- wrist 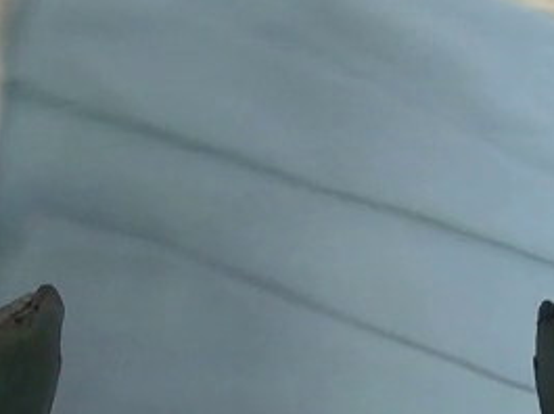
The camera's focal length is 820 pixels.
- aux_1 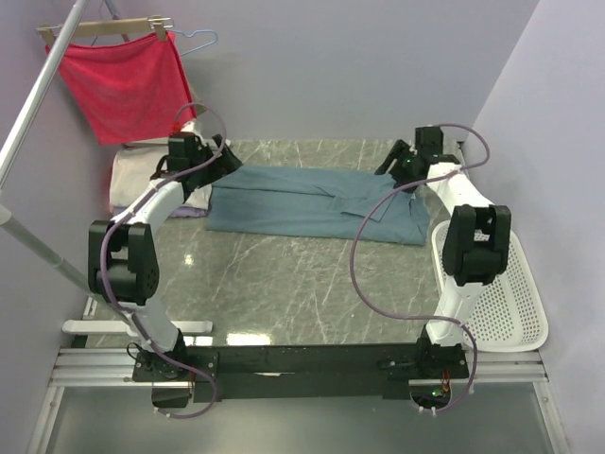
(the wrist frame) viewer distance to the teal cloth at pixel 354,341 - 31.4 cm
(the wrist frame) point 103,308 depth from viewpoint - 27.3 cm
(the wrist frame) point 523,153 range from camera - 35.0 cm
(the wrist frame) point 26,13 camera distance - 26.3 cm
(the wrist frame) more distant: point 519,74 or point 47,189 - point 519,74
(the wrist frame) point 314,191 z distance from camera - 30.6 cm
